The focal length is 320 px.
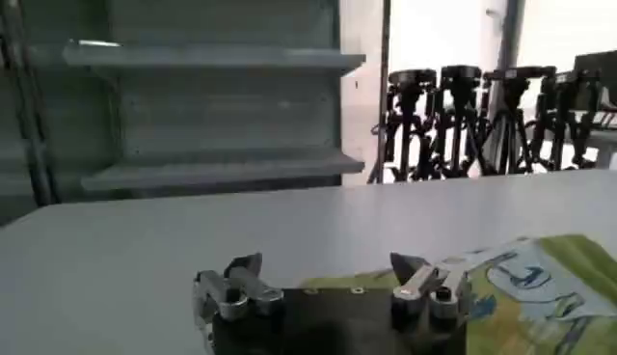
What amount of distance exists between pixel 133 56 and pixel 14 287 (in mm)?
796

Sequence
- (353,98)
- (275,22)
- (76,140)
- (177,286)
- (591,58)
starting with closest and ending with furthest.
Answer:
1. (177,286)
2. (76,140)
3. (275,22)
4. (353,98)
5. (591,58)

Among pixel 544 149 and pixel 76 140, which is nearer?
pixel 76 140

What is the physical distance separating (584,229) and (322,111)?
1115 mm

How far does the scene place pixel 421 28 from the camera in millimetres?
1670

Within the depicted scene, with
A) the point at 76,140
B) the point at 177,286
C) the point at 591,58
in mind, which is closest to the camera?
the point at 177,286

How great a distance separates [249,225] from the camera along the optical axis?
0.435 m

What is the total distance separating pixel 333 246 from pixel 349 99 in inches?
46.92

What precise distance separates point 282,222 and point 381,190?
226 millimetres

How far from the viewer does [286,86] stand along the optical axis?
136.1 centimetres

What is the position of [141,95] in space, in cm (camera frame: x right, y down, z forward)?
(-66.4, -34.2, 124.9)

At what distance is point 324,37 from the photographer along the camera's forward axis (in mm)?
1382

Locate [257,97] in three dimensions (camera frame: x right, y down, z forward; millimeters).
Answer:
(-218, -354, 1346)

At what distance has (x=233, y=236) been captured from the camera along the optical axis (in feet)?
1.315

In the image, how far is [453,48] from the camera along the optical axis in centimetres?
174.7

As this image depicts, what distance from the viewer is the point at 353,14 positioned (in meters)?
1.481

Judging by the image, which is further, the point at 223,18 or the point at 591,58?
the point at 591,58

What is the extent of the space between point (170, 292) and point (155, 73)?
3.915 feet

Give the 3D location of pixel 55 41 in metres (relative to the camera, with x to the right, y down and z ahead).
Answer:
(-0.918, -0.504, 1.142)

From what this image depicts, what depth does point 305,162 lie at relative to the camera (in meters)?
1.155

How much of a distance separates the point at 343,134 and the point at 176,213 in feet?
3.563

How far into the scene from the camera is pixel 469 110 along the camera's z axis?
1.373m

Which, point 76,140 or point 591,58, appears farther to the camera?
point 591,58
